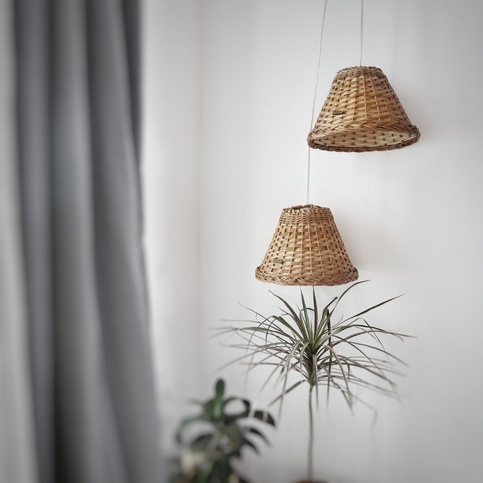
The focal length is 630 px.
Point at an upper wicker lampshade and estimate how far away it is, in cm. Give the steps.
Location: (362, 114)
Edge pixels: (319, 115), (406, 115)
Apparent size = 406 - 319 = 87 px
Actual size ≈ 19.7 cm
Distance = focal length * actual size / apparent size = 630 * 19.7 / 87 = 142.7 cm
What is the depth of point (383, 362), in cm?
157.8
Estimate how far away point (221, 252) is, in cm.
175.4
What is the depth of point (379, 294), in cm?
157.8
